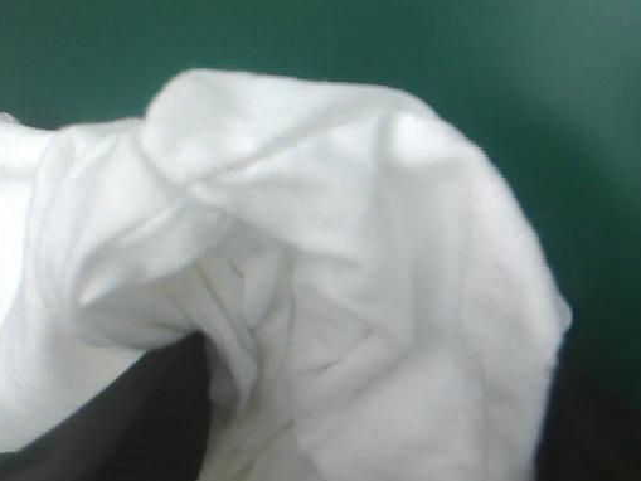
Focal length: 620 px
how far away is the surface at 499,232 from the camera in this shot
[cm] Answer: 10.0 centimetres
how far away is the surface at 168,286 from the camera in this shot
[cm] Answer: 11.4 centimetres
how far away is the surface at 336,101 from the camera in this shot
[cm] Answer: 10.8 centimetres
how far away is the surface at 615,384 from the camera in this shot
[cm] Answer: 10.3 centimetres
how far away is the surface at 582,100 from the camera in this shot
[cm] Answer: 9.4 centimetres
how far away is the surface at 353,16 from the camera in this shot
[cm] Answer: 11.2 centimetres
